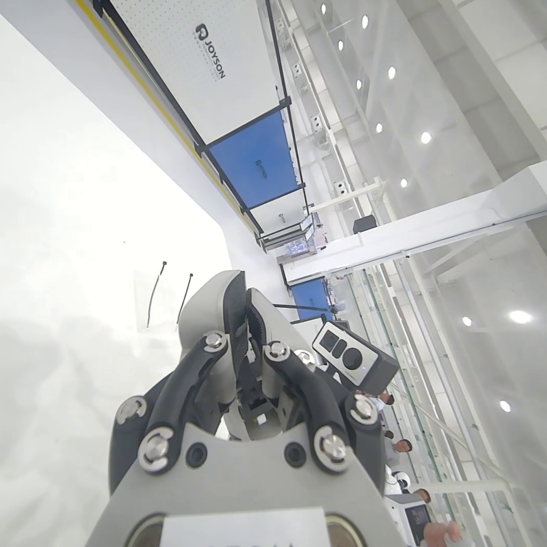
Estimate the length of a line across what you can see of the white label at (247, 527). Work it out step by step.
Real span ≈ 3.4 cm
Opposite edges: (163, 527), (326, 527)
Apparent span = 326 − 163 = 163 px
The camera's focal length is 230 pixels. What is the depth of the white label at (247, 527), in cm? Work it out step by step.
Distance from the camera = focal length × real span ÷ apparent span = 230 × 3.4 ÷ 163 = 4.8 cm
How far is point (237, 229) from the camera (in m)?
2.863
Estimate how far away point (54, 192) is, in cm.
24.6
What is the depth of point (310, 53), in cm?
522.0
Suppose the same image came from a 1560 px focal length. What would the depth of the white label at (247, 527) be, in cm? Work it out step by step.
Distance from the camera = focal length × real span ÷ apparent span = 1560 × 3.4 ÷ 163 = 32.5 cm
